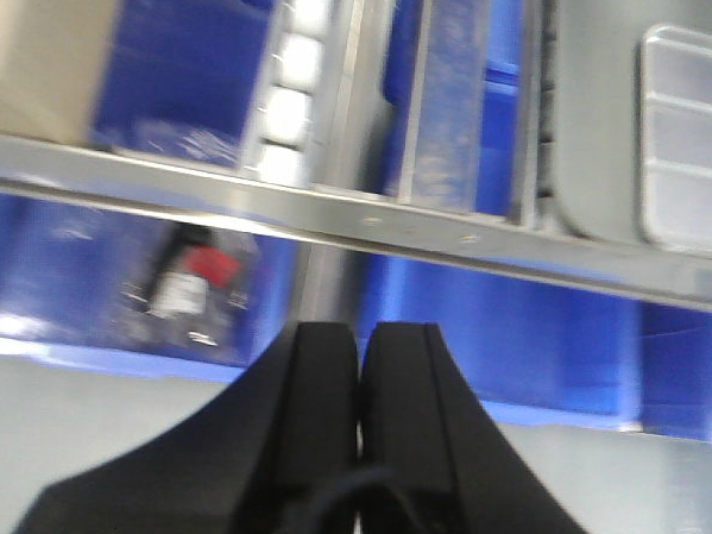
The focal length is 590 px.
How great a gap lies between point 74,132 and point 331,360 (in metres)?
0.25

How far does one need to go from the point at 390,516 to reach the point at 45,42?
0.26m

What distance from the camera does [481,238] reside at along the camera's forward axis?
0.33 meters

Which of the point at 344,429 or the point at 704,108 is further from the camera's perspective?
the point at 704,108

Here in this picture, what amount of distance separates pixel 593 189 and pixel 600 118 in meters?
0.05

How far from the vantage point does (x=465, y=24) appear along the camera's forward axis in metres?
0.34

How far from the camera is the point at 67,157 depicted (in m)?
0.28

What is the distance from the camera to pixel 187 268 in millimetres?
761

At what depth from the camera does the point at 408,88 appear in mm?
328

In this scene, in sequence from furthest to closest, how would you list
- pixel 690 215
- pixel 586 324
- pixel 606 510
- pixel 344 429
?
pixel 606 510, pixel 586 324, pixel 690 215, pixel 344 429

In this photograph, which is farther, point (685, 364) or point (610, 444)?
point (610, 444)

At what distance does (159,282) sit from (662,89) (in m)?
0.60

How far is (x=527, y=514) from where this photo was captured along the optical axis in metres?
0.07

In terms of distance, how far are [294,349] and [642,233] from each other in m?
0.28

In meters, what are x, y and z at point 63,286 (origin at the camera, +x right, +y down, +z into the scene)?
(-0.368, 0.024, 0.741)

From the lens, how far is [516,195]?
0.32 metres

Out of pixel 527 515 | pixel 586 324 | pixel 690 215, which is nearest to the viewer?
pixel 527 515

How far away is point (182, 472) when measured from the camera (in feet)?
0.21

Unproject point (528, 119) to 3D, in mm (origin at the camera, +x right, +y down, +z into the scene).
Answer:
(98, -84, 333)

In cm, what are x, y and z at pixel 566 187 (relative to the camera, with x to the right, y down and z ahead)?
(11.3, -4.3, 31.6)

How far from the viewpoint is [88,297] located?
0.74m

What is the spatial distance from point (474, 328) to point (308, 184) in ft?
2.04

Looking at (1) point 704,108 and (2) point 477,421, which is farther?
(1) point 704,108
